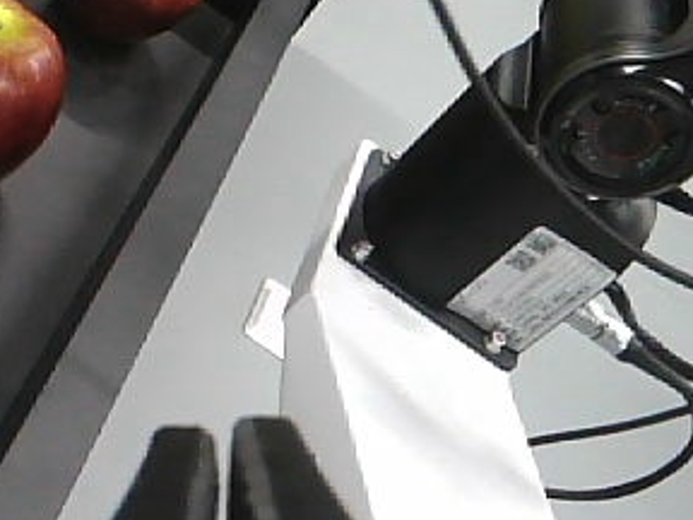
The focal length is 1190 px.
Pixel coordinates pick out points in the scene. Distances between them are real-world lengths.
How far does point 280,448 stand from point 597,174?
0.35 meters

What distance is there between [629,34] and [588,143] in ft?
0.13

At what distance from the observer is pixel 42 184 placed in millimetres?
543

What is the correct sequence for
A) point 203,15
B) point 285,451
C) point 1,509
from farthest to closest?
point 203,15, point 1,509, point 285,451

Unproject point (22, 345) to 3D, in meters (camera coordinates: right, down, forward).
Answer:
(-0.134, 0.036, 0.484)

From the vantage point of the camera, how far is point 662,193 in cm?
44.5

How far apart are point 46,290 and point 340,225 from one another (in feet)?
0.43

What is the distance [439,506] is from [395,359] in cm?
6.0

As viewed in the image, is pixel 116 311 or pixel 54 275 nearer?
pixel 116 311

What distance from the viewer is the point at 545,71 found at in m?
0.45

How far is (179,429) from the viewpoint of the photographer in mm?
111

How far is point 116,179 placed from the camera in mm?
573

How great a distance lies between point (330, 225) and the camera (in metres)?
0.51

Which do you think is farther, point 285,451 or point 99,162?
point 99,162

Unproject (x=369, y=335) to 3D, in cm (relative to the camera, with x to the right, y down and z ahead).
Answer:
(0.9, 3.0, 47.9)

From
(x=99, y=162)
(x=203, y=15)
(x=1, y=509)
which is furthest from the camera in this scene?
(x=203, y=15)

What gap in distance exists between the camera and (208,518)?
95 millimetres

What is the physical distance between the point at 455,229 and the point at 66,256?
176mm

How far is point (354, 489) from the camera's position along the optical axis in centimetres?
44.2

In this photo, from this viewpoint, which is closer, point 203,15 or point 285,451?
point 285,451

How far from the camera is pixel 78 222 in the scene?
1.778 feet

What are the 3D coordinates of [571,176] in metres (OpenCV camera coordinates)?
(0.081, -0.030, 0.443)

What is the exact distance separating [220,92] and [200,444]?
0.44 metres
